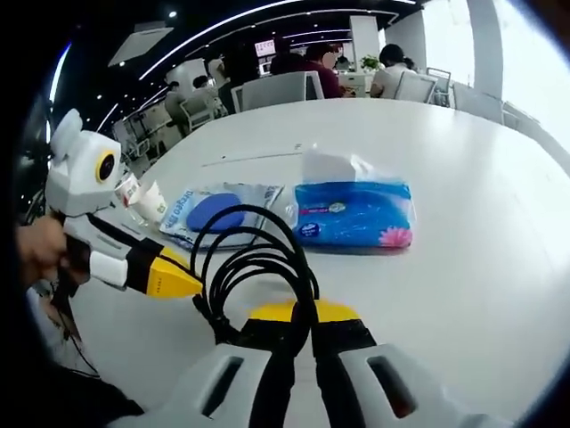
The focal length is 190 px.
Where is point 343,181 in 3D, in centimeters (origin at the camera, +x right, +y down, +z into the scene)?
(4.8, -4.0, 20.3)

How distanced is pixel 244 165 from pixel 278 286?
30.0 centimetres

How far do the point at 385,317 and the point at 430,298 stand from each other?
0.05 meters

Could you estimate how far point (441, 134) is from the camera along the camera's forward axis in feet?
1.29

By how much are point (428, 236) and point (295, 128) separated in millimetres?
462

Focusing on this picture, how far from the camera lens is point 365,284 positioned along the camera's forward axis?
17.5 centimetres

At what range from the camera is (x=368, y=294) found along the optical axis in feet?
0.55

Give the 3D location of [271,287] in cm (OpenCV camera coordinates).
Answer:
(-3.1, 7.5, 19.1)

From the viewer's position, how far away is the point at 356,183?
201 millimetres

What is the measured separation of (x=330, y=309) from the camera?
92mm

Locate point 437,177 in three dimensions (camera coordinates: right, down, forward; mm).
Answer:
(247, -71, 267)

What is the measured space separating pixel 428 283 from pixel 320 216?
0.14 metres

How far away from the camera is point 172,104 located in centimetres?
234.8

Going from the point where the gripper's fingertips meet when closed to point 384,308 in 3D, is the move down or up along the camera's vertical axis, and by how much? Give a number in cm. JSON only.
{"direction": "down", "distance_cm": 3.2}

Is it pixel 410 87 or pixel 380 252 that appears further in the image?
pixel 410 87

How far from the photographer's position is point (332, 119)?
538mm

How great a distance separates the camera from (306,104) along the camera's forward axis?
0.74 meters

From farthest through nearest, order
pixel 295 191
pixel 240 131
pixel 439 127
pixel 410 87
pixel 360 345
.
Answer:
1. pixel 410 87
2. pixel 240 131
3. pixel 439 127
4. pixel 295 191
5. pixel 360 345

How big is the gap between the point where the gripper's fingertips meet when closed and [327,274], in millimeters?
66

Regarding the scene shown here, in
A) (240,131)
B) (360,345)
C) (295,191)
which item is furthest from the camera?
(240,131)

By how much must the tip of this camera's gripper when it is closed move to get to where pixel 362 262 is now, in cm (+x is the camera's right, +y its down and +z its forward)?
(5.6, -0.6, 6.5)

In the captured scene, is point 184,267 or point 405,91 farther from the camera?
point 405,91

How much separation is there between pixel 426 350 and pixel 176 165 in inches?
29.64

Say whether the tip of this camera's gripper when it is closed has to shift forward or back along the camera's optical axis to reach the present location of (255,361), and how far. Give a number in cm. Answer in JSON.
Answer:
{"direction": "back", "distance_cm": 7.4}

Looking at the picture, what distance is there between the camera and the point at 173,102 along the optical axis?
2.32 meters

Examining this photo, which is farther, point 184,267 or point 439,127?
point 439,127

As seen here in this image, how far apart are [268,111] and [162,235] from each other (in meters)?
0.71
